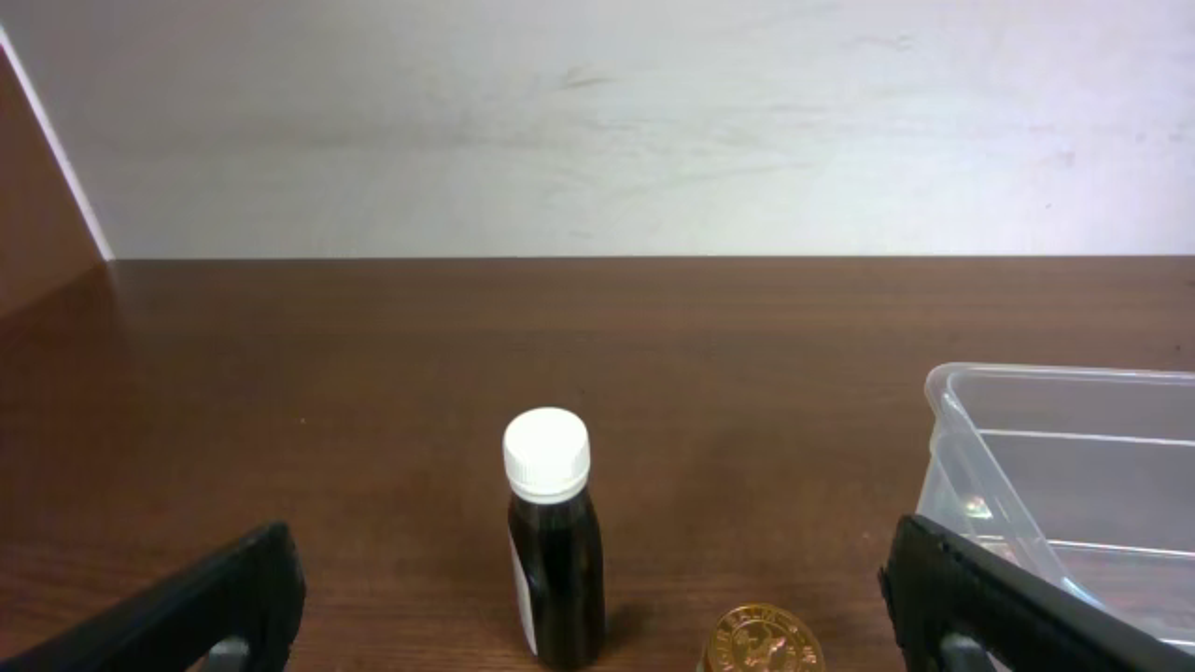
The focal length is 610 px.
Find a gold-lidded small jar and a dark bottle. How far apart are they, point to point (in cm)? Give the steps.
Gold-lidded small jar: pixel (760, 641), depth ~ 20.5 cm
Dark bottle: pixel (546, 441), depth ~ 20.8 cm
Difference in the image plane ~ 10.0 cm
Depth difference = 20.8 - 20.5 = 0.3 cm
Straight-line distance = sqrt(difference in the image plane**2 + depth difference**2) = sqrt(10.0**2 + 0.3**2) = 10.0 cm
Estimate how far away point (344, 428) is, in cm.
39.4
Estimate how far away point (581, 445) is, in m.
0.207
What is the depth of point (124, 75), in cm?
55.2
